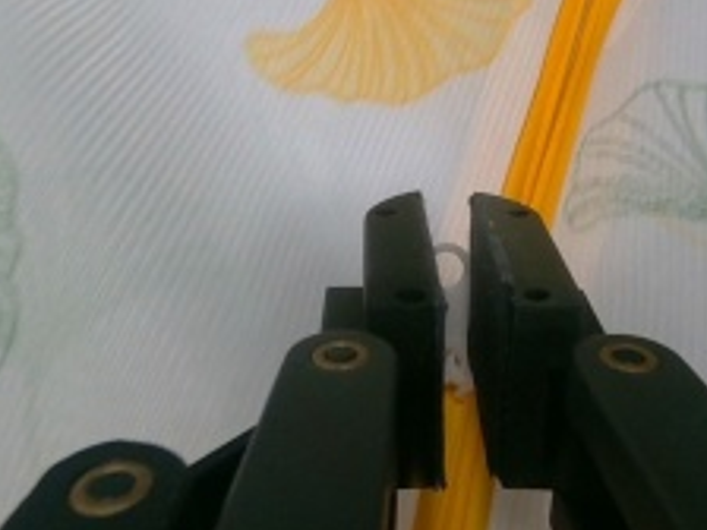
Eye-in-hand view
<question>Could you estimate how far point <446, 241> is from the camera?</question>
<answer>10.8 cm.</answer>
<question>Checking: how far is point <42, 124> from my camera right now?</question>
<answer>11.7 cm.</answer>
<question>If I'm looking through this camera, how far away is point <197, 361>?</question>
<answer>10.8 cm.</answer>
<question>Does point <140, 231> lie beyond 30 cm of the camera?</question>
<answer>No.</answer>
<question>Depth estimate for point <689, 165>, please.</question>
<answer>12.1 cm.</answer>
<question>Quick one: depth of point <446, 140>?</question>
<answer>12.1 cm.</answer>
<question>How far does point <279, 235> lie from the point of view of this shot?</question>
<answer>11.5 cm.</answer>
